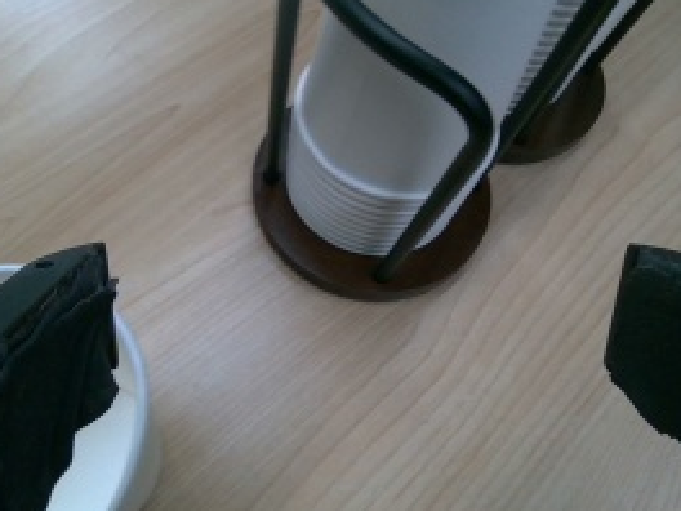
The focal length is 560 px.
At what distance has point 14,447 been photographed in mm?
64

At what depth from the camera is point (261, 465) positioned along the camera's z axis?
8.08 inches

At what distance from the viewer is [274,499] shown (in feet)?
0.66

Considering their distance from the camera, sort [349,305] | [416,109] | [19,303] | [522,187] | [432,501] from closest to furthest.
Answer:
[19,303]
[416,109]
[432,501]
[349,305]
[522,187]

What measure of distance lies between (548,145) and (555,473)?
0.484ft

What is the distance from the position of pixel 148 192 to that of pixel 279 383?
4.13 inches

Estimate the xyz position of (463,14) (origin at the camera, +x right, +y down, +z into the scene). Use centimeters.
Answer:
(2.9, -5.9, 13.8)

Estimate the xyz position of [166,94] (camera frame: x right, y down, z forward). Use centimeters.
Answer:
(-8.7, -8.0, 27.2)

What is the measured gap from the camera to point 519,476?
21.8 centimetres

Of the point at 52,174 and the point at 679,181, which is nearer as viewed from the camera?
the point at 52,174

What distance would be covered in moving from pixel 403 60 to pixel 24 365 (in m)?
0.10

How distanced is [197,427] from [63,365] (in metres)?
0.14

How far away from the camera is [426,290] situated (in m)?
0.24

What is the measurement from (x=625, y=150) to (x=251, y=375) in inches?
8.70

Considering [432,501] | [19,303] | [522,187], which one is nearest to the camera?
[19,303]

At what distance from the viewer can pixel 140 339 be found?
8.61 inches

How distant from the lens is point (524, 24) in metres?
0.15

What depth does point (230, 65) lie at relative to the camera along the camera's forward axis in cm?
28.5

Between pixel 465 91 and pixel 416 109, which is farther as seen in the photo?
pixel 416 109

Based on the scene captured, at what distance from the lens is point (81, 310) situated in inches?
3.15

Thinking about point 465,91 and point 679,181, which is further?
point 679,181

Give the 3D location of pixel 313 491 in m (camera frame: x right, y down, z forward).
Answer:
(-0.010, 0.087, 0.204)

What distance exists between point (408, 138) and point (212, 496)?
14.2 centimetres
